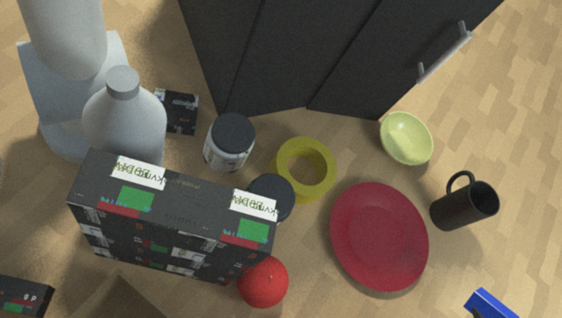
**Is the bowl near (405, 138) or is the plate near (379, 236) the farther one from the camera? Return JSON.**
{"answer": "bowl"}

**What is the distance between the camera and point (92, 82) (cm)? Return JSON.**
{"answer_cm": 50.8}

**Quick one: depth of the box near (179, 110) (cm)? Return JSON.**
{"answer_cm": 70.1}

**Camera distance of point (322, 188) (cm)? Return JSON.**
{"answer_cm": 70.0}

**Which of these is closer to the viewer: point (366, 265) or point (541, 84)? Return JSON.**
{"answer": "point (366, 265)"}

